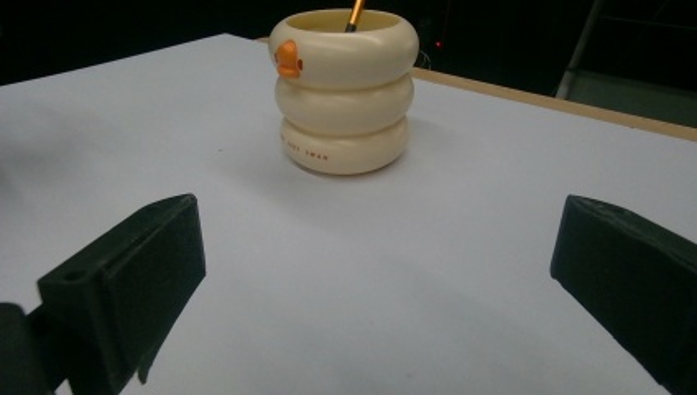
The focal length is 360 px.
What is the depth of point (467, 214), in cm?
23.1
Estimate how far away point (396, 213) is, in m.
0.234
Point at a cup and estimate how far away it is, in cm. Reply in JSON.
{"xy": [344, 91], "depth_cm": 22.6}
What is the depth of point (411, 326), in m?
0.167
